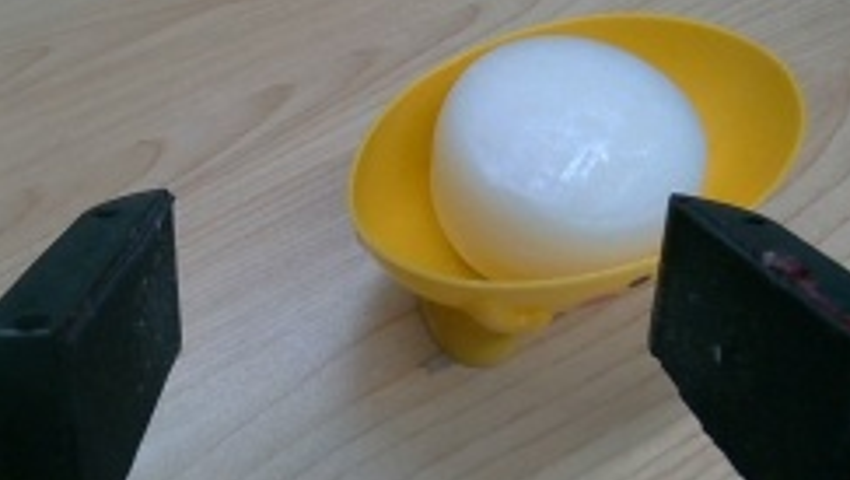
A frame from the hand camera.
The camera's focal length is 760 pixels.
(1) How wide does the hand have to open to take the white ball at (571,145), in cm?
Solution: 6.3 centimetres
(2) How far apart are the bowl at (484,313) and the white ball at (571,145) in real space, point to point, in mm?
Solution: 44 millimetres
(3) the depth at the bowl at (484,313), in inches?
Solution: 6.9 inches
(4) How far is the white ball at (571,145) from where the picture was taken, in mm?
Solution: 174 millimetres
